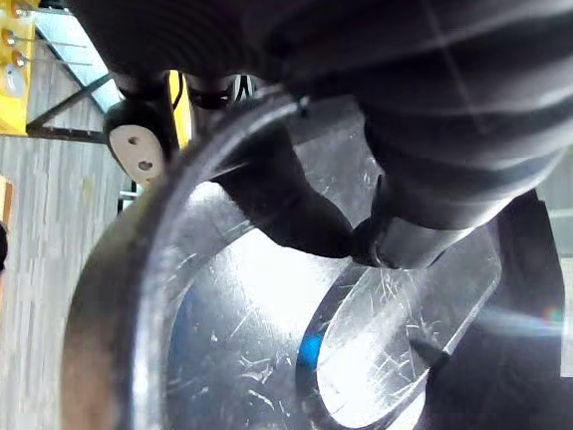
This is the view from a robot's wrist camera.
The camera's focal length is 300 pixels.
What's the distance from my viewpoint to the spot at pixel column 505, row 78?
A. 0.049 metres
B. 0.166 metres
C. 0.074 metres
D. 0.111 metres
A.

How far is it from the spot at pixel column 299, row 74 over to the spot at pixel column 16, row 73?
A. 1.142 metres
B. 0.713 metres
A.

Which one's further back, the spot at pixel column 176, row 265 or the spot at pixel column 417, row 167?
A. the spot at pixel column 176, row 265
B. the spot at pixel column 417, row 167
A.

